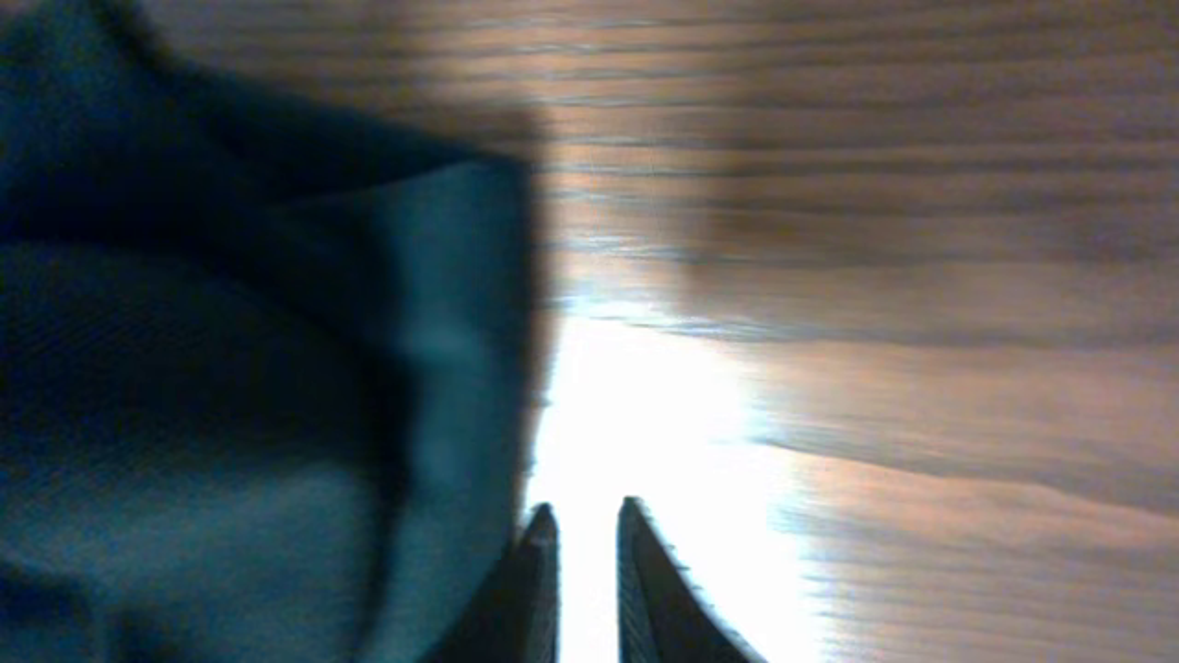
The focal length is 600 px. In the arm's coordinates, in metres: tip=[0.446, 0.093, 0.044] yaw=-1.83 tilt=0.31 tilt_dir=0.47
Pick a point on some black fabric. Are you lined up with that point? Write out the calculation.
Black fabric: at (264, 247)
Spot straight below the gripper: (630, 430)
Gap right in the image ~ -0.090 m
Gap up in the image ~ 0.043 m
Image right, in the arm's axes = (cos(yaw), sin(yaw)) = (cos(-1.83), sin(-1.83)) = (-0.256, -0.967)
Image up, in the arm's axes = (-sin(yaw), cos(yaw)) = (0.967, -0.256)
Move = gap right * image right + gap up * image up = -0.090 * (-0.256, -0.967) + 0.043 * (0.967, -0.256) = (0.065, 0.076) m
New position = tip + move = (0.446, 0.093) + (0.065, 0.076) = (0.511, 0.169) m
Distance to move = sqrt(0.065**2 + 0.076**2) = 0.100 m
Lined up (within 0.02 m)? 0.100 >= 0.02, so no
